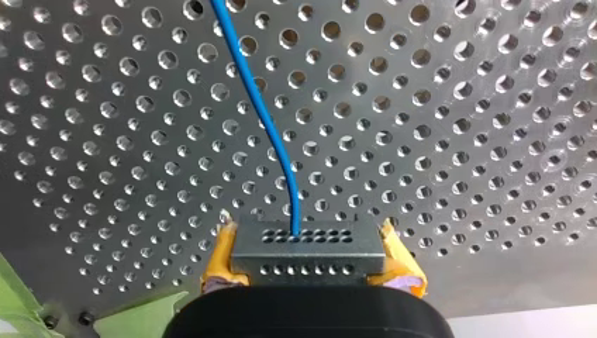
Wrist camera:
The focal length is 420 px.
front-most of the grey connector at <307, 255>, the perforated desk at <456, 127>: the grey connector
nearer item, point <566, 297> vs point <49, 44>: point <49, 44>
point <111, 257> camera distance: 29 cm
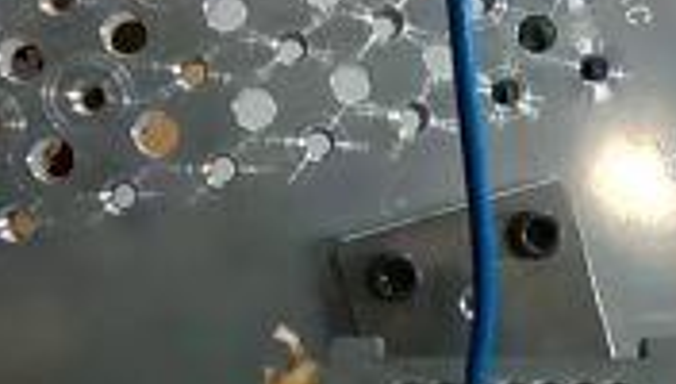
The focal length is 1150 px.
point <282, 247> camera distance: 24 cm
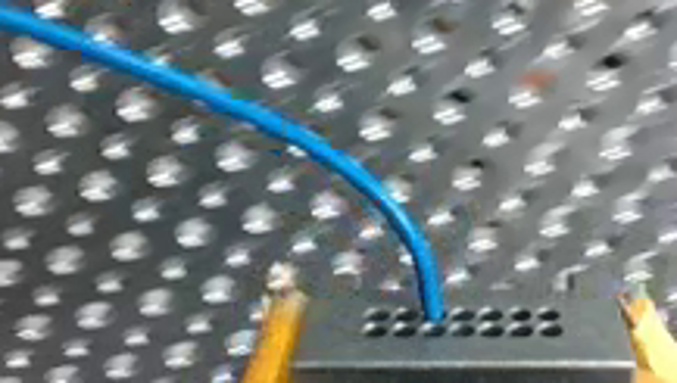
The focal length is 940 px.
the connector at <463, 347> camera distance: 11 cm
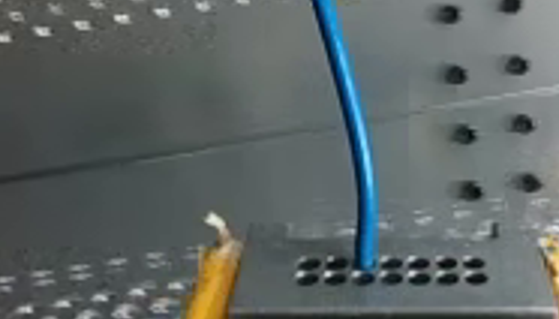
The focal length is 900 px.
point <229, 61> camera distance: 45 cm
